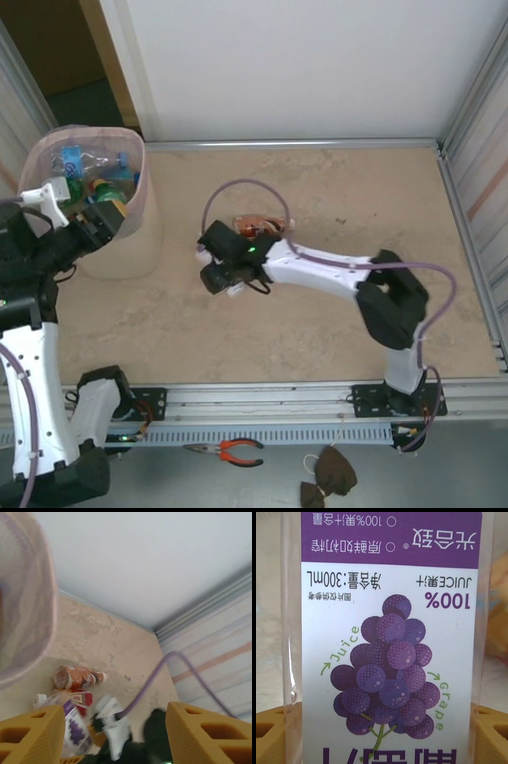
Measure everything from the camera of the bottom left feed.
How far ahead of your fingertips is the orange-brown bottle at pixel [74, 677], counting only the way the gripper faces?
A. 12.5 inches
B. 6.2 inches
A. 12.5 inches
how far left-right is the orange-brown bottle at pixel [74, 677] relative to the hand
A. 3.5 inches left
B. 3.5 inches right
A. 3.5 inches left
